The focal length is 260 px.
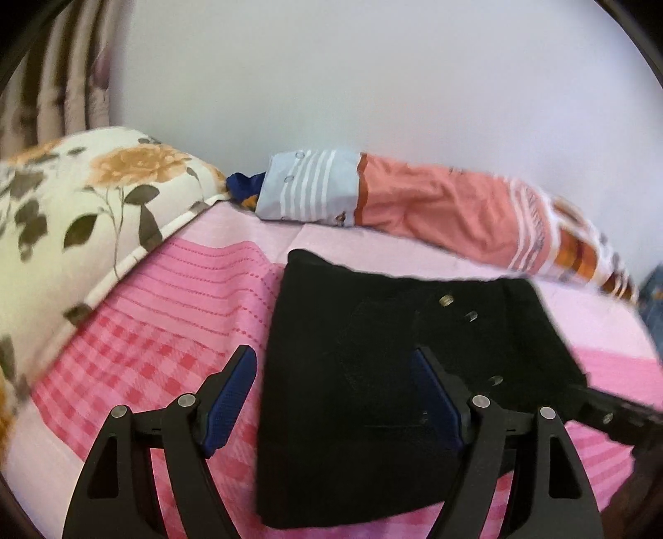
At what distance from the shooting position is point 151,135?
18.51 inches

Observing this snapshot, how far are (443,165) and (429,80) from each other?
0.585 feet

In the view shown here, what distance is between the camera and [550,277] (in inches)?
14.15

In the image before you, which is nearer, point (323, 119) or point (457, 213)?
point (457, 213)

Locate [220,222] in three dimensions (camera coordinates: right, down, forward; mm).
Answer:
(-161, -81, 341)

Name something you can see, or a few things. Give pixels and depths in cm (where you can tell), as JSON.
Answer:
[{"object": "pink bedspread", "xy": [186, 311], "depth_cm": 22.9}, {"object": "black pants", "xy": [352, 331], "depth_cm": 19.3}, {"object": "floral pillow", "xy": [83, 207]}]

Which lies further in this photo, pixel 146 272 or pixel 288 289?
pixel 146 272

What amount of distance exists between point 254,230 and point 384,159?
28.4 centimetres

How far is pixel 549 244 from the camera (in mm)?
322

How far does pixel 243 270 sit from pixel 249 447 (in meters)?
0.17

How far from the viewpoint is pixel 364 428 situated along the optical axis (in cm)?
13.8

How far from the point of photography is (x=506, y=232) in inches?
13.44

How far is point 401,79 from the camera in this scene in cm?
36.0

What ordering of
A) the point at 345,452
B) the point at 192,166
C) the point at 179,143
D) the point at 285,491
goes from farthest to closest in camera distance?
1. the point at 179,143
2. the point at 192,166
3. the point at 345,452
4. the point at 285,491

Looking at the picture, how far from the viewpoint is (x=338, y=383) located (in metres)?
0.16

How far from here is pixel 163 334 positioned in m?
0.20

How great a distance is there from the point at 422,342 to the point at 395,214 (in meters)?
0.24

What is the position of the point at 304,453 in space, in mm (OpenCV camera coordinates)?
(-15, 100, 122)
